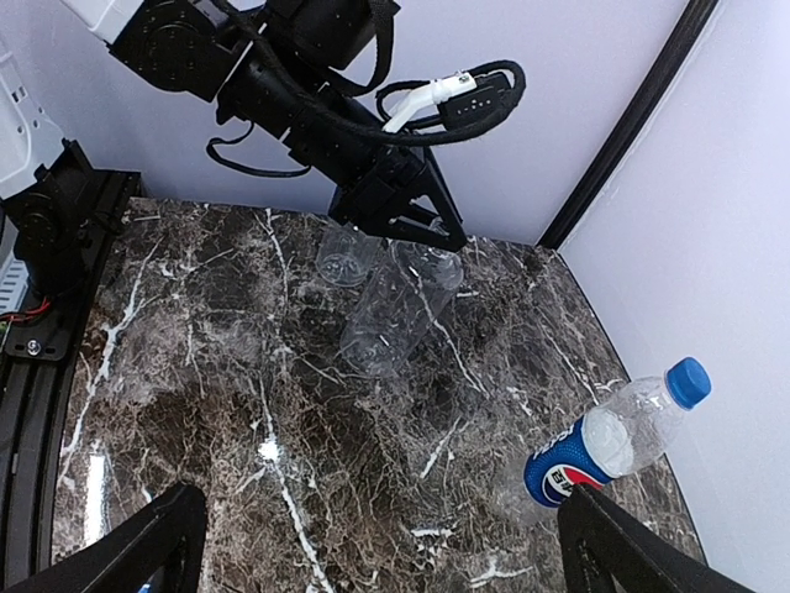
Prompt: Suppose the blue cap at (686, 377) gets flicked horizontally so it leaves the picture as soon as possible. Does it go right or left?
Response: Right.

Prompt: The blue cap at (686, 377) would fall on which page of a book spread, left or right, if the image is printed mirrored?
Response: Left.

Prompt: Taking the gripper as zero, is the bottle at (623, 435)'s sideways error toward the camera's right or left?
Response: Right.

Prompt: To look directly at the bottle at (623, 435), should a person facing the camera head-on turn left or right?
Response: Left.

